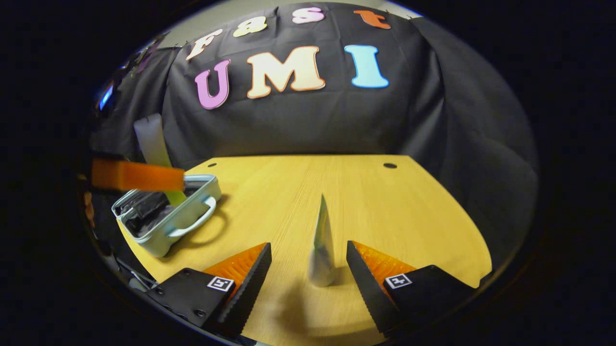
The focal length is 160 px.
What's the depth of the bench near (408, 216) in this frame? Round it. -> 28 centimetres
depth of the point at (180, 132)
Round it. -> 70 centimetres
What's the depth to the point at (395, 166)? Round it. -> 54 centimetres
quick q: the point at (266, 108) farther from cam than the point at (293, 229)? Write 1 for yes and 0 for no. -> 1
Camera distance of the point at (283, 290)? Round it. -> 16 centimetres
